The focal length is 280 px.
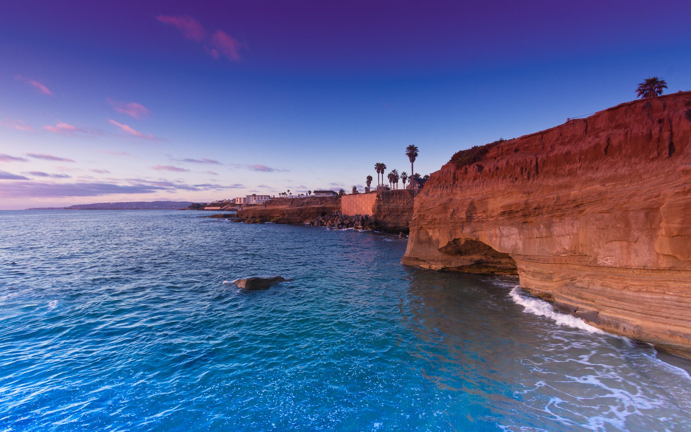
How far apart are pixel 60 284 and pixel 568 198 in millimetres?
31122

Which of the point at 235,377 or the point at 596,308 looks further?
the point at 596,308

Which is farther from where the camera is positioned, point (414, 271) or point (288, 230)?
point (288, 230)

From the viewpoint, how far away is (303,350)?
10430 mm

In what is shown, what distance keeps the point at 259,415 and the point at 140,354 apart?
619 centimetres

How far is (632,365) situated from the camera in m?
8.67

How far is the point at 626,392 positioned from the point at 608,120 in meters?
11.4

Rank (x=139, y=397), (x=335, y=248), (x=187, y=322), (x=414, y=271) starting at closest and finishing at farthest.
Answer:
(x=139, y=397)
(x=187, y=322)
(x=414, y=271)
(x=335, y=248)

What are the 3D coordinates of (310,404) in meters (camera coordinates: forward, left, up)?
(7.51, 0.93, -5.05)

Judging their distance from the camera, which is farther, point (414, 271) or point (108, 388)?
point (414, 271)

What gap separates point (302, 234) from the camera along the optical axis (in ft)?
179

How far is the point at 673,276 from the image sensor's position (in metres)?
9.23

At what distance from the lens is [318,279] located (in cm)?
2078

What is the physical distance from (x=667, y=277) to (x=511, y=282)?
966cm

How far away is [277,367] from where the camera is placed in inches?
368

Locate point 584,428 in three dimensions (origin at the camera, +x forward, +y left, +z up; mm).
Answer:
(6453, -5490, -4894)

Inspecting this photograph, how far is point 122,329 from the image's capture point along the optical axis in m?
12.5

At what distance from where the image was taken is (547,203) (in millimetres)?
13891

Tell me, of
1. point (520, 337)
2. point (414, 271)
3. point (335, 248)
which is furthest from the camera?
point (335, 248)

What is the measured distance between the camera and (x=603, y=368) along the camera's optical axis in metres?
8.63

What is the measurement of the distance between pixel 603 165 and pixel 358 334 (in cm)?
1271

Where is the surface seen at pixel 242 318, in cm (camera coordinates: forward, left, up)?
(1361, 500, -496)

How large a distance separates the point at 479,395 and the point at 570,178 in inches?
441
